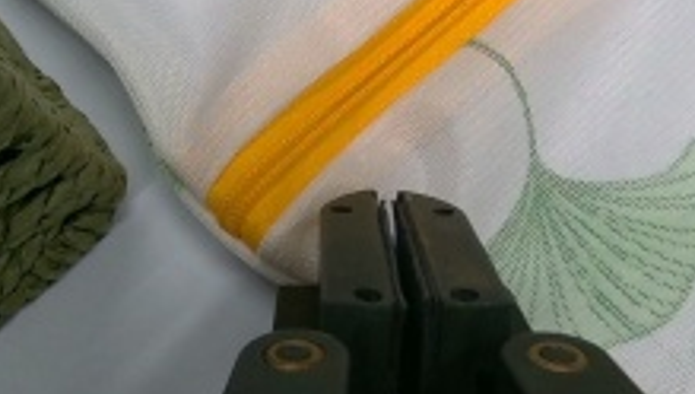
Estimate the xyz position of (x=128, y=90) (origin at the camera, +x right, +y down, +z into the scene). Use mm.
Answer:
(-39, -19, 123)

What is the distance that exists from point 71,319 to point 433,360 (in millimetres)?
66

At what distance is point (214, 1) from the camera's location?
0.127 meters

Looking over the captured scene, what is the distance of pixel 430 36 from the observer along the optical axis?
128 millimetres

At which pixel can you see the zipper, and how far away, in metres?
[430,27], 0.128 metres

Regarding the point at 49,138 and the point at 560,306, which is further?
the point at 560,306

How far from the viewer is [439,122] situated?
0.123 metres

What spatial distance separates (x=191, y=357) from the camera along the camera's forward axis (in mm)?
112

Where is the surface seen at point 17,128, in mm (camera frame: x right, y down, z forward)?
(-38, -8, 80)

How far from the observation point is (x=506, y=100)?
0.407 ft

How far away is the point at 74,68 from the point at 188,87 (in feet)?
0.074

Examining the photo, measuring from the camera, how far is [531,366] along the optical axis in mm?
70

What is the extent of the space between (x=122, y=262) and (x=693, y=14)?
0.111 m

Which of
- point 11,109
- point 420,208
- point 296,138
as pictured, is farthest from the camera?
point 296,138

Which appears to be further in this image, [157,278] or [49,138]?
[157,278]

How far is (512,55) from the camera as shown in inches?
4.98

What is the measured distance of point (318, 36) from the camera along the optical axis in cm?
12.8
